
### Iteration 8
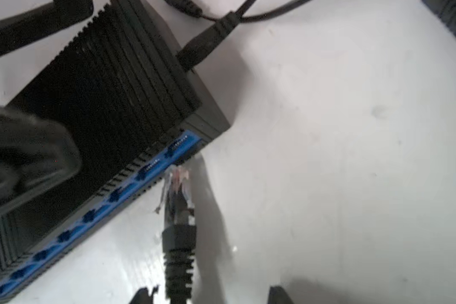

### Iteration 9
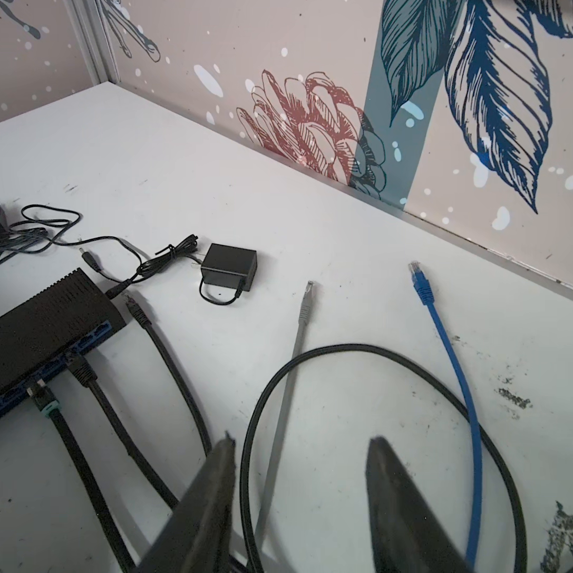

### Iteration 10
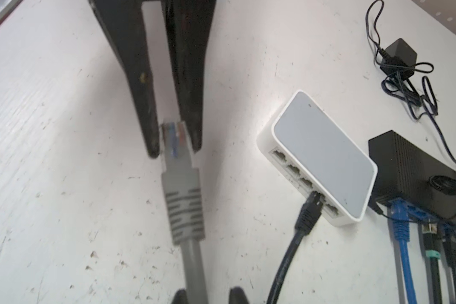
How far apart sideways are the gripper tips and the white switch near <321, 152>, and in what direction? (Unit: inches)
From here, 3.8 inches to the right.

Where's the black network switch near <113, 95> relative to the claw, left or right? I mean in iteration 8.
Left!

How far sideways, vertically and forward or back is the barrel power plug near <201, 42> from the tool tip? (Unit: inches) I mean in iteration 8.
Should be 0.1 inches to the left, 2.7 inches up and 1.9 inches forward.

